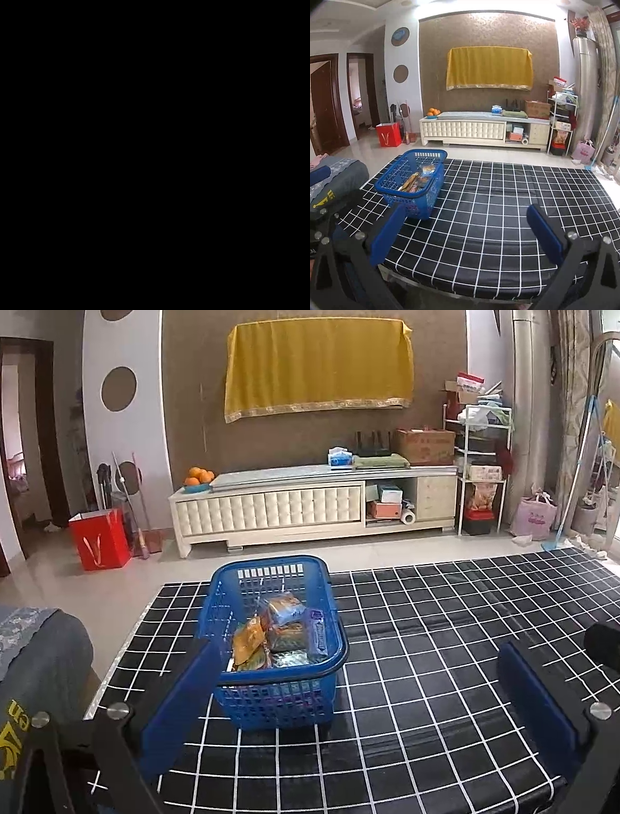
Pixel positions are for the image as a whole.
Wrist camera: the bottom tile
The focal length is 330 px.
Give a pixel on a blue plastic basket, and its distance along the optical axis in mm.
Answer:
(276, 688), 335 mm

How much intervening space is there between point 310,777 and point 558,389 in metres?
2.42

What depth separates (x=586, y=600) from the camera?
514 mm

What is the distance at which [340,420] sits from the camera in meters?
1.93

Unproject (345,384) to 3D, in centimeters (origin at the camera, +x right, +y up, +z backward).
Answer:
(19.0, 108.3, -177.2)

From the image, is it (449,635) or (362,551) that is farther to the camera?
(362,551)

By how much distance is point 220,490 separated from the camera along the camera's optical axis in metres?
1.77

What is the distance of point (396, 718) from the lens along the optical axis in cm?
38.2

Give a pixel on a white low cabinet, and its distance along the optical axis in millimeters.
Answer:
(310,510), 1851 millimeters

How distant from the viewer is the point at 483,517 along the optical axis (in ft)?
5.98

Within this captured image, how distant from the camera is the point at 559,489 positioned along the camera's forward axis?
1.67m

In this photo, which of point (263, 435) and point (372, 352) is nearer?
point (372, 352)

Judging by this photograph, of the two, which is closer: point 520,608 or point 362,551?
point 520,608

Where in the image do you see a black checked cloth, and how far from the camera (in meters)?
(432, 693), 0.410 meters

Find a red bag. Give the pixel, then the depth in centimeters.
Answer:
[100, 542], 177.0 centimeters

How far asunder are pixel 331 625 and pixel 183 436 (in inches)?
79.25

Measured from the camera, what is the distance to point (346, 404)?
1.83 metres

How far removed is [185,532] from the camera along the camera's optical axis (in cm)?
187.6

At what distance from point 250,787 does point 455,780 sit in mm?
233

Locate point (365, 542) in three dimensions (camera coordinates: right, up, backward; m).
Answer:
(0.329, 0.118, -1.923)

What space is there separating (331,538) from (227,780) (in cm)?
173.7
